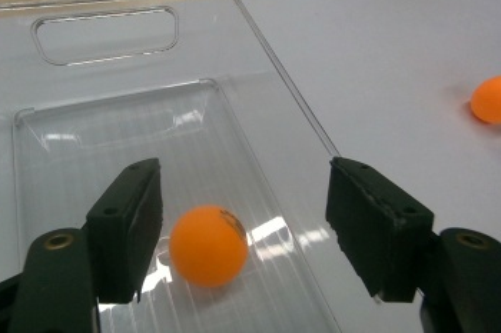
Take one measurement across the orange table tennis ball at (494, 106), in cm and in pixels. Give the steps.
Actual size ≈ 3.6 cm
Edges: (494, 77), (494, 122)
Apparent size = 122 - 77 = 45 px
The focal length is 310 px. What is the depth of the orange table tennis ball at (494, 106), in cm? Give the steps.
Distance from the camera = focal length × actual size / apparent size = 310 × 3.6 / 45 = 24.8 cm
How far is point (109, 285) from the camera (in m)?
0.072
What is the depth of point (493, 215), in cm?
22.3
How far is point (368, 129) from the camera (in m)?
0.251
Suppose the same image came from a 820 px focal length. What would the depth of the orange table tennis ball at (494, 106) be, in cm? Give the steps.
Distance from the camera = focal length × actual size / apparent size = 820 × 3.6 / 45 = 65.6 cm
